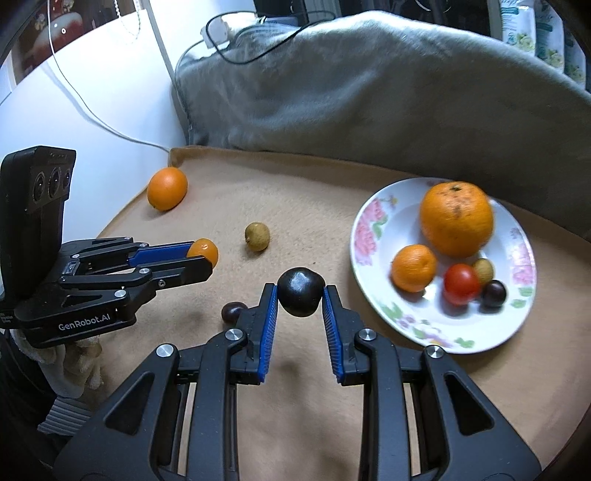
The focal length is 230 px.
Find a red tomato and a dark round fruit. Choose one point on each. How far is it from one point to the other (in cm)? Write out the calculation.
Red tomato: pixel (460, 279), depth ≈ 13.3 cm
Dark round fruit: pixel (300, 288), depth ≈ 11.6 cm
Gap across the image ≈ 11.8 cm
Depth gap = 13.3 - 11.6 = 1.7 cm
Straight-line distance = √(gap across the image² + depth gap²) = √(11.8² + 1.7²) = 11.9 cm
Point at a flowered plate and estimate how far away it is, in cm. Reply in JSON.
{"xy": [386, 224], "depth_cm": 19.8}
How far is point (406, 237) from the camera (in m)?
0.196
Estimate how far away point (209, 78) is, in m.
0.295
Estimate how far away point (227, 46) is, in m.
0.253
